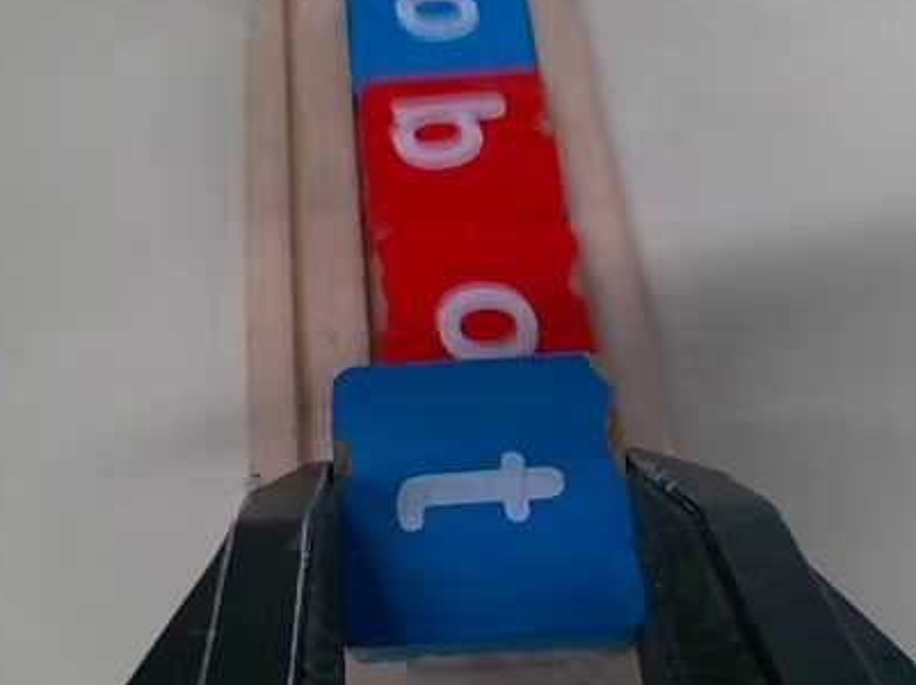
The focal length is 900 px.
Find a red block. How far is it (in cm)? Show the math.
Location: (469, 293)
Opposite edges: (378, 296), (579, 290)
Span in pixels = sqrt((579 - 378)**2 + (296 - 290)**2) = 201 px
Real span ~ 2.9 cm
Distance from the camera = focal length * real span / span in pixels = 900 * 2.9 / 201 = 13.0 cm
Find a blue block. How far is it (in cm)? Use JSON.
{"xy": [485, 503], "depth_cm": 9.3}
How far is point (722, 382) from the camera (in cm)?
12.9
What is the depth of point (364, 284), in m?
0.137
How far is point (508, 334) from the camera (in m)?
0.127
